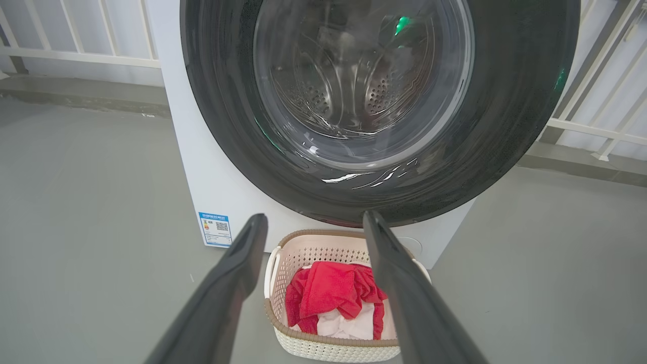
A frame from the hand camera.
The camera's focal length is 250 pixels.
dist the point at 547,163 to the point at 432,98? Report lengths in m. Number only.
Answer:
1.35
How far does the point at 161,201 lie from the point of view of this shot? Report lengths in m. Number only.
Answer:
0.70
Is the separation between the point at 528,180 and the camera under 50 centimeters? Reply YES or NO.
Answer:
NO
